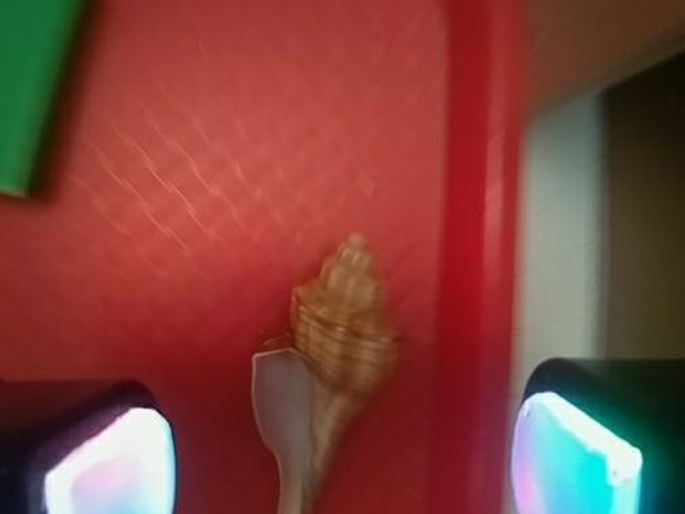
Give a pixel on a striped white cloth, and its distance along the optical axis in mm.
No striped white cloth in this image
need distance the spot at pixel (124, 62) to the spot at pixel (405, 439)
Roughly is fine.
Roughly 136 mm
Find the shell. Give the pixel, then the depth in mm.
(326, 376), 118 mm
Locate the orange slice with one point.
Not in the image
